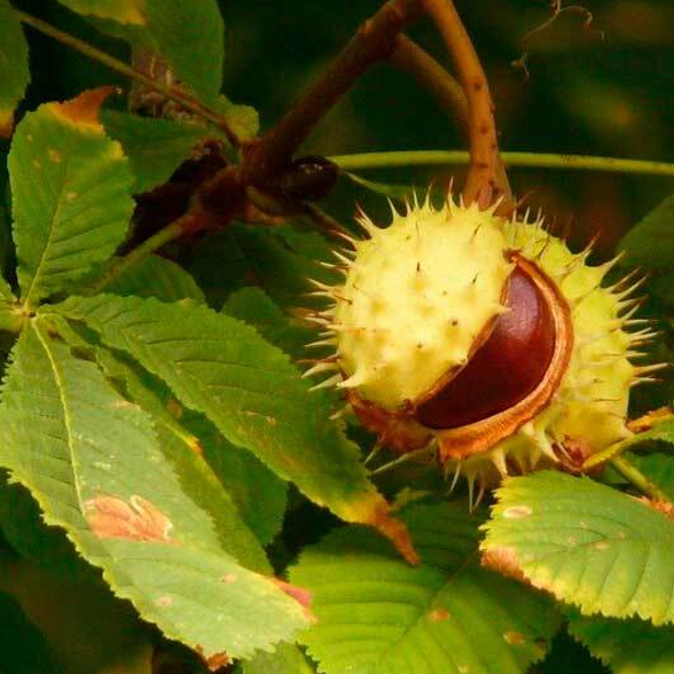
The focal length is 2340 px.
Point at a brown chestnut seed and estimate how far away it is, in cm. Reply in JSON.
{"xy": [499, 362], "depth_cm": 41.0}
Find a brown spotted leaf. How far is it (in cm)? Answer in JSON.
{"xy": [127, 502], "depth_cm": 35.4}
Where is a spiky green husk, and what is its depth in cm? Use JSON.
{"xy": [452, 311], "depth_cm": 40.5}
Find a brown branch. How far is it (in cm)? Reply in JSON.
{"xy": [374, 45], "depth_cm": 42.4}
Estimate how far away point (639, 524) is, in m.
0.39
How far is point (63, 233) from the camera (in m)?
0.39
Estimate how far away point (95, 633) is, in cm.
57.1
